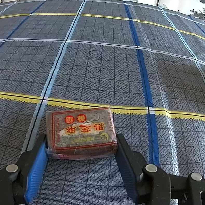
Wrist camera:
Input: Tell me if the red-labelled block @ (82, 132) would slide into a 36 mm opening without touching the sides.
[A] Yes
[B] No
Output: B
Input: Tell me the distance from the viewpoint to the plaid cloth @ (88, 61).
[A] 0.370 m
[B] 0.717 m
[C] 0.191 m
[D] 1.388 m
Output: C
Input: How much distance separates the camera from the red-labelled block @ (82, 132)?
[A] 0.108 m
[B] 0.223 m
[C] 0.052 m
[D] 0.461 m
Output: A
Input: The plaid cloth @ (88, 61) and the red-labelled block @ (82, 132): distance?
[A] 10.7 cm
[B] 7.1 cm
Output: A
